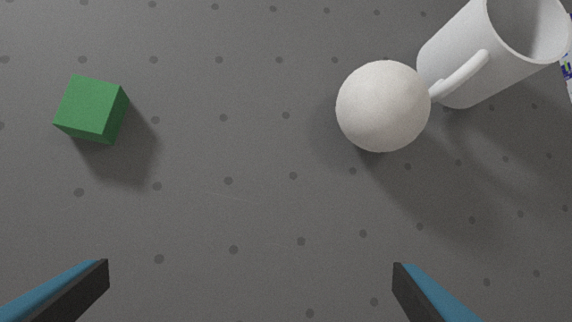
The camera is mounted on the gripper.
Query: How much farther from the viewer is point (147, 110) than the ball at pixel (382, 105)?
A) 31 millimetres
B) 16 millimetres
Result: A) 31 millimetres
Query: Depth to the mug at pixel (478, 38), please.
A) 320 millimetres
B) 226 millimetres
Result: B) 226 millimetres
Query: Depth check: is point (508, 57) in front of point (208, 43) from the camera's point of view?
A) No
B) Yes
Result: B) Yes
Query: Looking at this photo, what's the depth of point (55, 206)?
A) 313 millimetres
B) 210 millimetres
C) 95 millimetres
D) 141 millimetres
Result: B) 210 millimetres
Query: Find the depth of the block at pixel (92, 109).
A) 206 millimetres
B) 106 millimetres
Result: A) 206 millimetres
